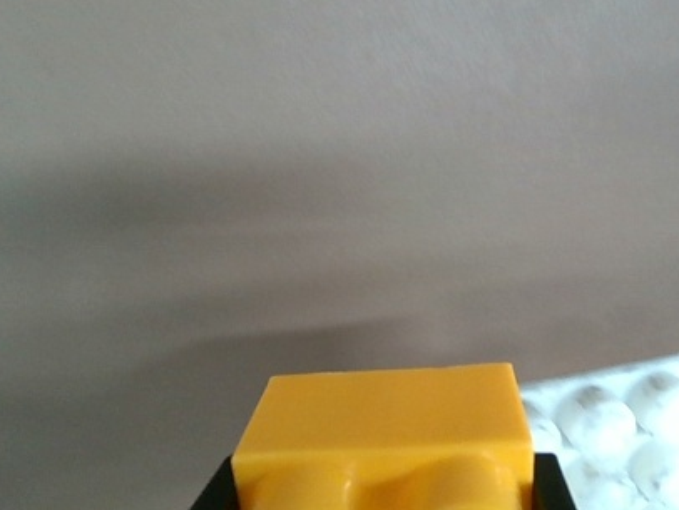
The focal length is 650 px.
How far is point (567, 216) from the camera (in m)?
0.259
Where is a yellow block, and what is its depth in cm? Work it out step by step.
Pixel: (397, 470)
Opposite edges: (241, 502), (530, 490)
Apparent size = sqrt((530 - 241)^2 + (502 - 490)^2) = 289 px
Actual size ≈ 6.2 cm
Distance = focal length * actual size / apparent size = 650 * 6.2 / 289 = 13.9 cm
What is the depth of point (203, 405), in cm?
24.6
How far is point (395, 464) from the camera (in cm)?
13.7
